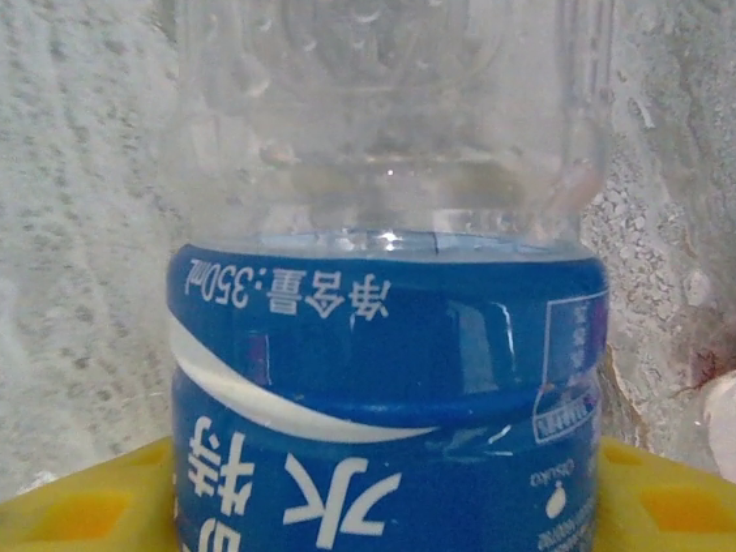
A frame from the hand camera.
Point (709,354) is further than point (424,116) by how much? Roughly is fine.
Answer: About 0.03 m.
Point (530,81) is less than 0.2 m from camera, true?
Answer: Yes.
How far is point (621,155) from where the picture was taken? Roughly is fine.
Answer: About 0.14 m.
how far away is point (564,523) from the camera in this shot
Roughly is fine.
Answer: About 0.06 m.
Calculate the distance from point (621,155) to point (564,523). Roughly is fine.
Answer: About 0.11 m.
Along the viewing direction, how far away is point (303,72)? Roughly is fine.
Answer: About 0.11 m.
